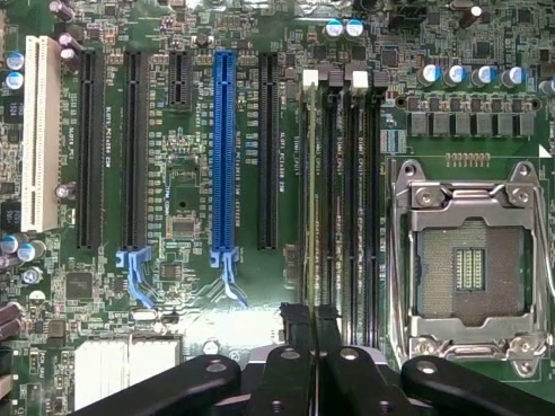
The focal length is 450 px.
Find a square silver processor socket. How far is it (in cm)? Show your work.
Pixel: (470, 263)
Endpoints: (473, 358), (478, 180)
Apparent span = √((478 - 473)² + (358 - 180)²) = 178 px
Physical span ≈ 8.3 cm
Depth = focal length · physical span / apparent span = 450 · 8.3 / 178 = 21.0 cm
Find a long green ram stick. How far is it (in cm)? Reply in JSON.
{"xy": [313, 195], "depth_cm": 20.6}
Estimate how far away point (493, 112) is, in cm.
21.3
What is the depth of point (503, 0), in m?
0.216
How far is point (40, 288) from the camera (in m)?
0.204
